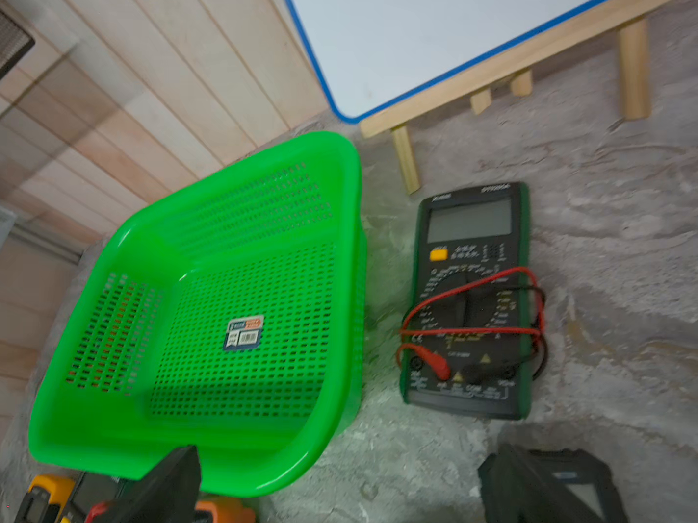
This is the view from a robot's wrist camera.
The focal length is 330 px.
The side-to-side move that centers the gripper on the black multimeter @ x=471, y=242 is 9.2 cm to the right.
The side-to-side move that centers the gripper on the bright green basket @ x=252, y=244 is 12.6 cm to the left.
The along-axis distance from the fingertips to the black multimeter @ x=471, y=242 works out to 17.7 cm.
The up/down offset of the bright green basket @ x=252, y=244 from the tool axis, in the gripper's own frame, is 6.3 cm down.
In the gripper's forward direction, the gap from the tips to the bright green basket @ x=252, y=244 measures 32.8 cm.
